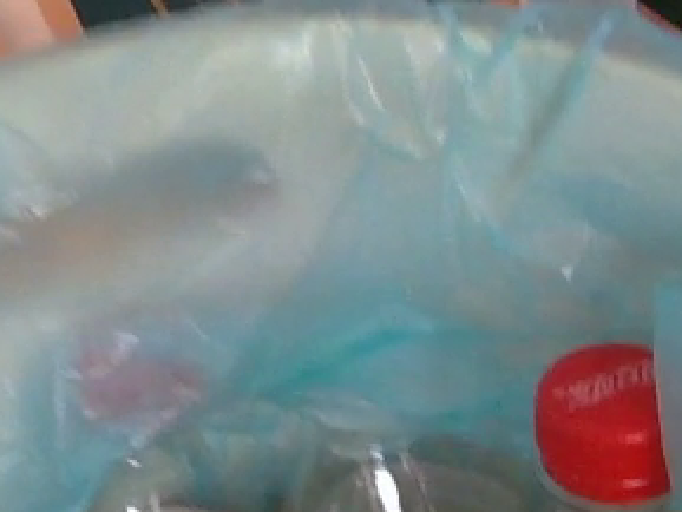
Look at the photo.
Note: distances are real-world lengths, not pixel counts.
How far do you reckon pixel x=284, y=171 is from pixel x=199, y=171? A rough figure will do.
2 cm
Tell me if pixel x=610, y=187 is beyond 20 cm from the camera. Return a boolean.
False
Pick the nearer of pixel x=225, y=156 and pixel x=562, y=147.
Pixel x=562, y=147
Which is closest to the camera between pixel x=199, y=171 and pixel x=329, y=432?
Pixel x=199, y=171
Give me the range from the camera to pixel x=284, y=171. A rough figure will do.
20 cm
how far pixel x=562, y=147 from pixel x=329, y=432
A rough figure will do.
11 cm
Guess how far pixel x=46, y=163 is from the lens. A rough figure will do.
20 cm
